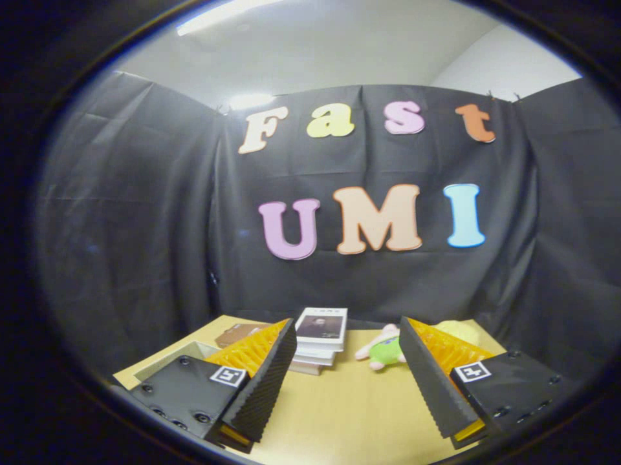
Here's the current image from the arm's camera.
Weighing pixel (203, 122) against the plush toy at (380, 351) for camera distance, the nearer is the plush toy at (380, 351).
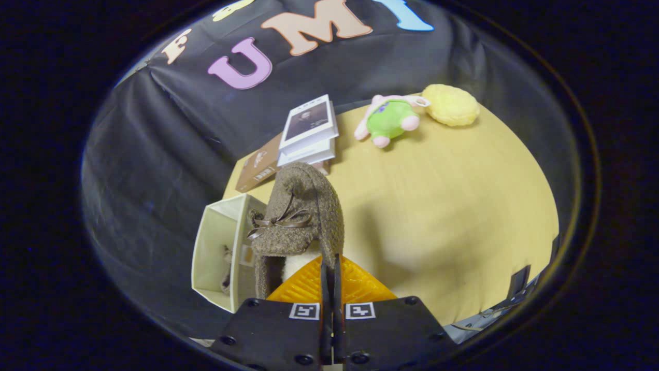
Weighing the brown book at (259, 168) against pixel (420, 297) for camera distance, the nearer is pixel (420, 297).
